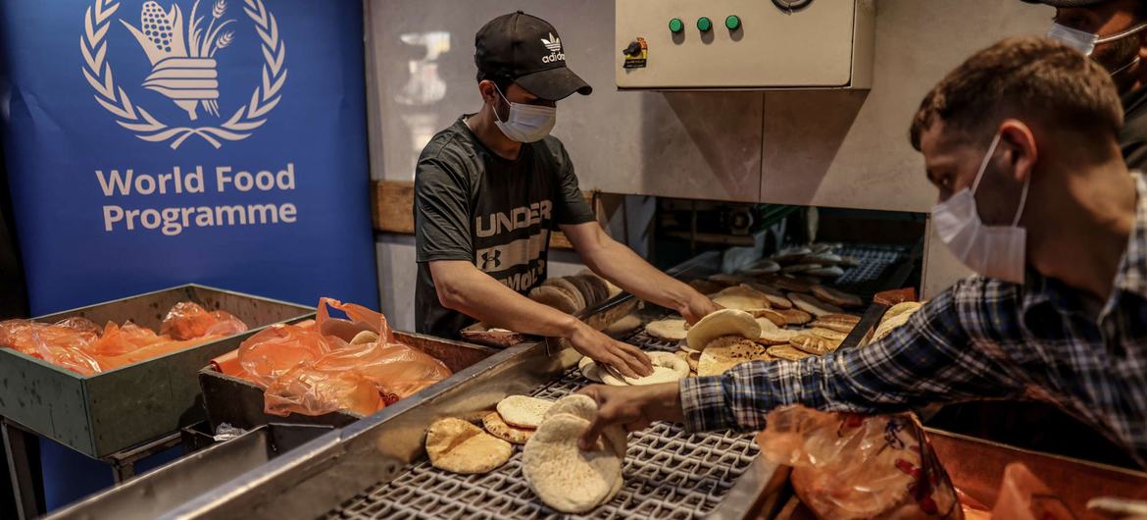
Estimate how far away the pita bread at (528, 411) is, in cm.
181.6
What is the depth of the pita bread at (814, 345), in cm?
229.7
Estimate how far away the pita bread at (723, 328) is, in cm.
223.2
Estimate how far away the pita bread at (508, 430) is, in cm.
171.9
